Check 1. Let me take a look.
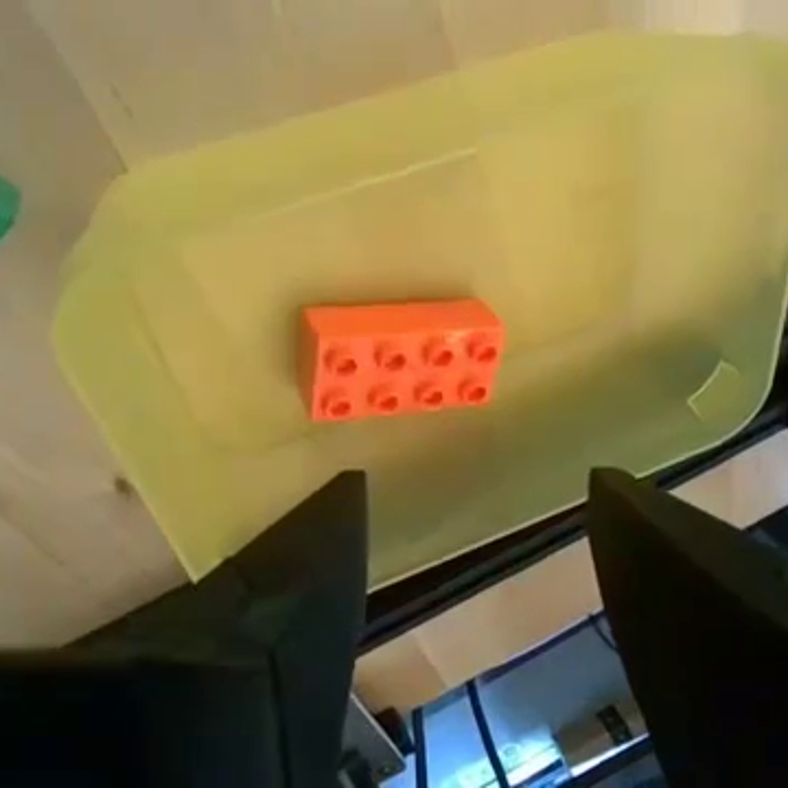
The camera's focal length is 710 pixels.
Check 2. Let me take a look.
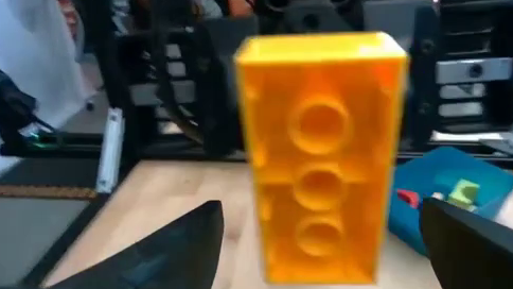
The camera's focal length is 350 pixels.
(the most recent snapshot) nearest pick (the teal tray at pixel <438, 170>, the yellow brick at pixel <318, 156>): The yellow brick
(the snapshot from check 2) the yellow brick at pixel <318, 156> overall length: 6.3 centimeters
